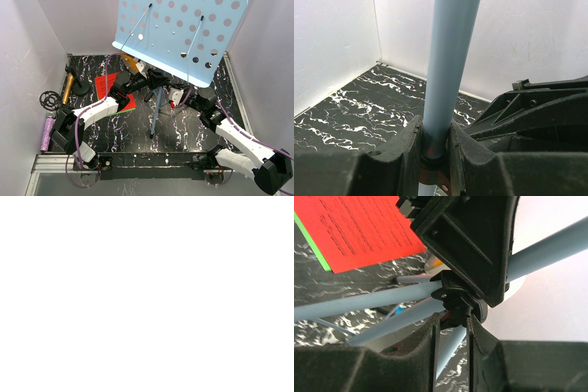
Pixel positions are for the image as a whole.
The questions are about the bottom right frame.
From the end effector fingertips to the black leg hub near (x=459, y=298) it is 0.017 meters.
